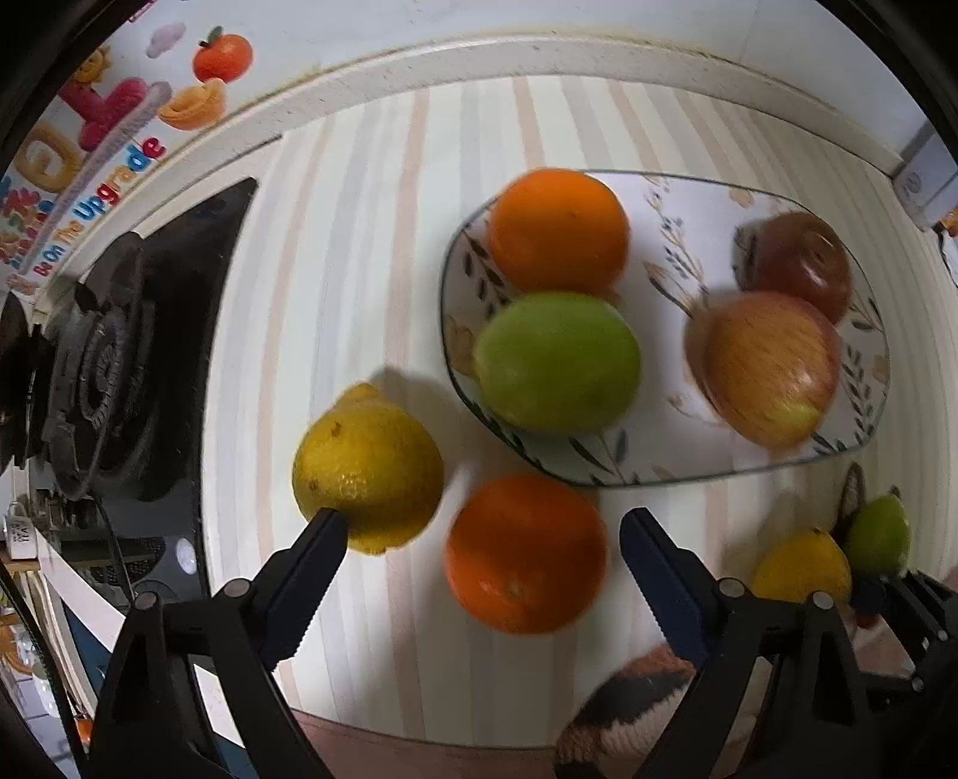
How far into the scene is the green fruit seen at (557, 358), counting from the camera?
11.3 centimetres

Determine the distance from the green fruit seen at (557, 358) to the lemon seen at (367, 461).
6.8 centimetres

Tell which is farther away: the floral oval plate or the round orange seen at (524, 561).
the floral oval plate

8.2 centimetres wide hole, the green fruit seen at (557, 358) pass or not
yes

